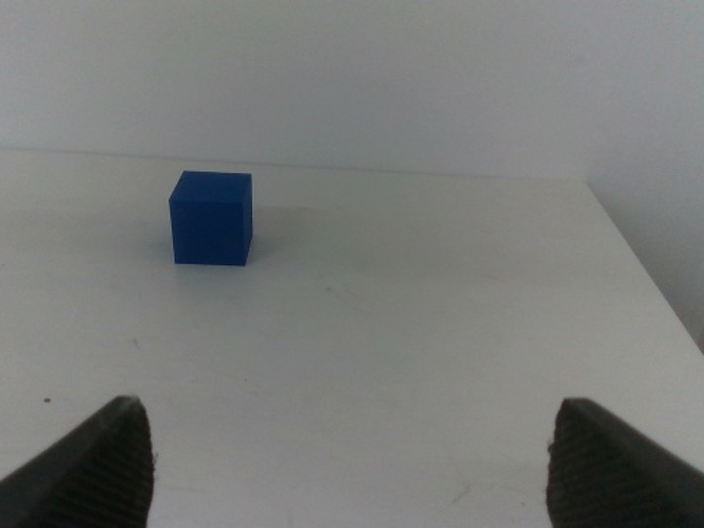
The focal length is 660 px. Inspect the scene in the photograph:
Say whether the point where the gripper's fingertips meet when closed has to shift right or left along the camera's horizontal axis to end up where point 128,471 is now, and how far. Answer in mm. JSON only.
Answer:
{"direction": "left", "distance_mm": 35}

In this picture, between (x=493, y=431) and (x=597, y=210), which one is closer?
(x=493, y=431)

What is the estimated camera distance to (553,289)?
0.468 meters

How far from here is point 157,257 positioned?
47.2 centimetres

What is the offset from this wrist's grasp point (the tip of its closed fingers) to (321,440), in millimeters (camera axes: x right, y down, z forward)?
(-15, 55, 208)

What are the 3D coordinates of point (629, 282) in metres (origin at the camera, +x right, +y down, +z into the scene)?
(0.196, 0.013, 0.485)

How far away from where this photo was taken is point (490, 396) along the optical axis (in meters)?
0.365

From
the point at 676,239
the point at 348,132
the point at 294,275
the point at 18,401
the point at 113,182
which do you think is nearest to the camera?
the point at 18,401

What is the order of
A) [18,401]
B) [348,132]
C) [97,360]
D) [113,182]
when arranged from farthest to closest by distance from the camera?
[348,132]
[113,182]
[97,360]
[18,401]

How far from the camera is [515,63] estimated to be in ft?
1.978

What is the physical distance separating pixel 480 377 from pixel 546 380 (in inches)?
1.44

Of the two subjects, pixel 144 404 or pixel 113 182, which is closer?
pixel 144 404

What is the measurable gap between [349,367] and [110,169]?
35.8 cm

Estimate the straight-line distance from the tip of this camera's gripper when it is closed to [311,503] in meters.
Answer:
0.189

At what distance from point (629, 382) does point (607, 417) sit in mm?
301

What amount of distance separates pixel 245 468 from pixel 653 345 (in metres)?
0.262

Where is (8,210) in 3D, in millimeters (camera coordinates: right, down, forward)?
(-278, -43, 523)

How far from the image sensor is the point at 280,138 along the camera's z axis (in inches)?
25.08

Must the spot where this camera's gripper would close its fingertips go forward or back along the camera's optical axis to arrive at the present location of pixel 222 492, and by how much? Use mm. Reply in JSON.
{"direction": "forward", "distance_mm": 175}

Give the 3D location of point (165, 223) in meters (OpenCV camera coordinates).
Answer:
(-0.149, -0.032, 0.521)

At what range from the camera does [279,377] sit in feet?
1.201

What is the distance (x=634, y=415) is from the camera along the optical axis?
0.360 m

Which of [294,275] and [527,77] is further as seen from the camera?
[527,77]

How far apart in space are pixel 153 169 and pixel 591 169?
0.416 meters

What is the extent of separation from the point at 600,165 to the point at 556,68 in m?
0.105

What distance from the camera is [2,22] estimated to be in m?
0.587

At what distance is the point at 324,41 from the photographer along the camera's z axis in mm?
596
